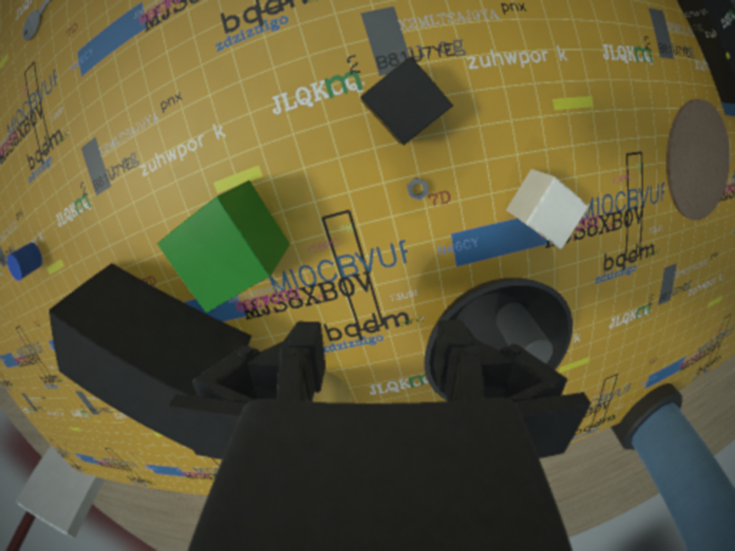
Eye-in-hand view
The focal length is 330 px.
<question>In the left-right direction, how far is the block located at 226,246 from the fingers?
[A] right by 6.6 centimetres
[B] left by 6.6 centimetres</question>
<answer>[B]</answer>
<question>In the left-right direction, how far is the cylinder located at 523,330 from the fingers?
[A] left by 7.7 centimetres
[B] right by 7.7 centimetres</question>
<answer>[B]</answer>
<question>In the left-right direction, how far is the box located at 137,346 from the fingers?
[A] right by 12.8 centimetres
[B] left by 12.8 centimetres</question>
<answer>[B]</answer>
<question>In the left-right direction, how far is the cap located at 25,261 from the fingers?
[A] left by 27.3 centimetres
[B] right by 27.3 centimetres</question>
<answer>[A]</answer>
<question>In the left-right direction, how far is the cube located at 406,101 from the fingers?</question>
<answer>right by 1.0 centimetres</answer>
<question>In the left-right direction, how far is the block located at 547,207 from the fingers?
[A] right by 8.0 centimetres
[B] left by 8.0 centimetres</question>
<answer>[A]</answer>
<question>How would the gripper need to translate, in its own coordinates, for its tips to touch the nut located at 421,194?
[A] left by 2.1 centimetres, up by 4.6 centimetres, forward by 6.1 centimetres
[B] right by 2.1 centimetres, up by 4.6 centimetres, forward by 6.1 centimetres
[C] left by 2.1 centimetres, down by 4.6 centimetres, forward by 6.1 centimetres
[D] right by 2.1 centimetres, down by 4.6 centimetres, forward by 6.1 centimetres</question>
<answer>[B]</answer>
